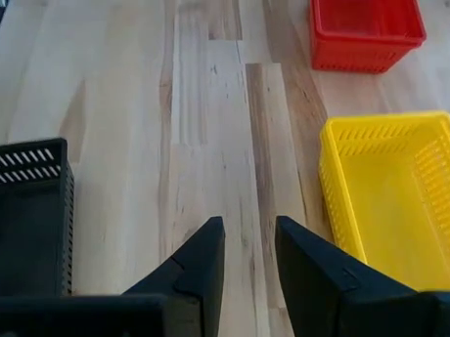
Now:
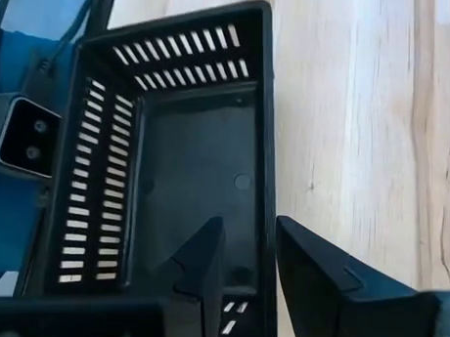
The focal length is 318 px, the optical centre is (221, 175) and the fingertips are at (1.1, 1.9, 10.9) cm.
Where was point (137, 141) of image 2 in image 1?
out of view
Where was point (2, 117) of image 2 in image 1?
out of view
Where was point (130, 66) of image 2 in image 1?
out of view
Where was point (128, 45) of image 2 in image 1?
out of view
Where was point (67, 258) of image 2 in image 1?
out of view
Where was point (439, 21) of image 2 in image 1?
[173, 142]
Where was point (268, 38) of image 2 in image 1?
[65, 156]
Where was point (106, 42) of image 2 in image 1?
out of view
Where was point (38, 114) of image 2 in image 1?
out of view
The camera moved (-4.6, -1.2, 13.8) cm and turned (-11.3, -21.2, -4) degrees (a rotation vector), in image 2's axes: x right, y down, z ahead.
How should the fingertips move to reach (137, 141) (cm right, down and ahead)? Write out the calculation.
Same point in image 1: out of view, so can't triangulate
Depth by eye ≈ 20.4 cm
Right of the camera = (x - centre x) × depth / focal length = (137 - 221) × 20.4 / 318 = -5.4 cm
Down from the camera = (y - centre y) × depth / focal length = (141 - 175) × 20.4 / 318 = -2.2 cm
From the fingertips = (right, down, depth) - fingertips = (-5.4, -2.2, 20.4) - (1.1, 1.9, 10.9) = (-6.5, -4.1, 9.5) cm
Would the fingertips close on that exact spot? no
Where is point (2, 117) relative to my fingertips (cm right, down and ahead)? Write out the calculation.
Same point in image 1: out of view, so can't triangulate
Depth by eye ≈ 17.8 cm
Right of the camera ≈ -12.4 cm
Down from the camera ≈ -3.3 cm
From the fingertips = (right, down, depth) - fingertips = (-12.4, -3.3, 17.8) - (1.1, 1.9, 10.9) = (-13.5, -5.2, 6.9) cm
Would the fingertips close on that exact spot? no
